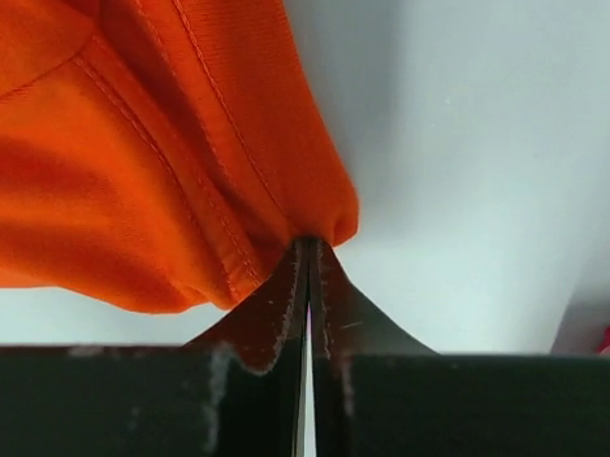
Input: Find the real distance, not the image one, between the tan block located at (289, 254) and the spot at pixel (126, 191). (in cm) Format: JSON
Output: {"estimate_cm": null}
Input: Point to the orange shirt, then give the depth in cm. Format: JSON
Output: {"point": [40, 139], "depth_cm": 13.1}
